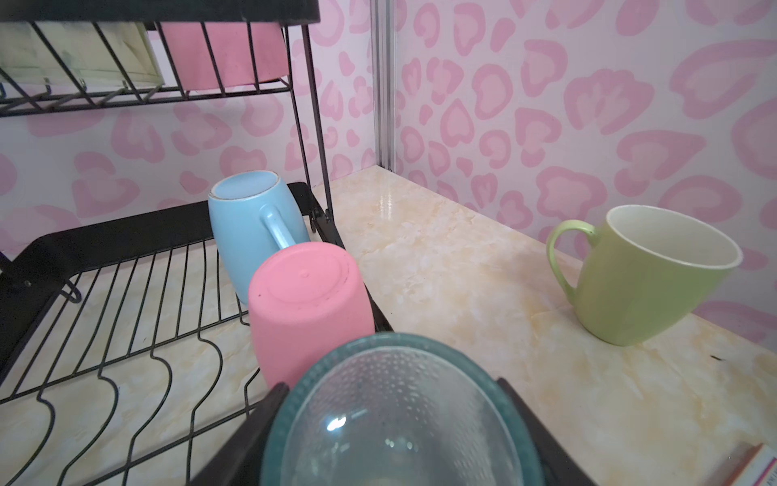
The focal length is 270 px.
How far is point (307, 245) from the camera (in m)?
0.166
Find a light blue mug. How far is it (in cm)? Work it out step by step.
Location: (252, 227)
Opposite edges: (218, 248), (302, 217)
Size in the image = sqrt((302 - 218)**2 + (248 - 217)**2) = 90 px
Actual size ~ 7.4 cm
Distance from the camera = focal length * actual size / size in the image = 270 * 7.4 / 90 = 22.2 cm
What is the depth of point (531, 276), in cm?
33.2
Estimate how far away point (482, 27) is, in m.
0.396
